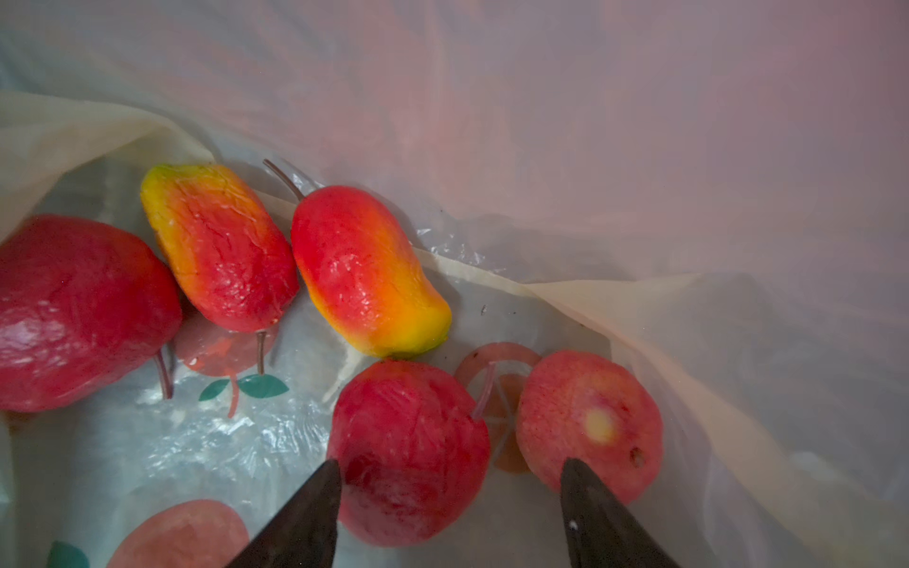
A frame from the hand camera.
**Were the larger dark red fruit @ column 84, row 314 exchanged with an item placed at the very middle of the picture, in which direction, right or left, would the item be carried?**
left

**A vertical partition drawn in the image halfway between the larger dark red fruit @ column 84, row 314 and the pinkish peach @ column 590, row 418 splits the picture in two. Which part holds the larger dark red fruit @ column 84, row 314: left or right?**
left

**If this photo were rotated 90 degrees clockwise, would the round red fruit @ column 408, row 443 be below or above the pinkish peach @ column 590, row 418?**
above

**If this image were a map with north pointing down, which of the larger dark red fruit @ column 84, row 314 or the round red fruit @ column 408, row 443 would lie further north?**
the round red fruit

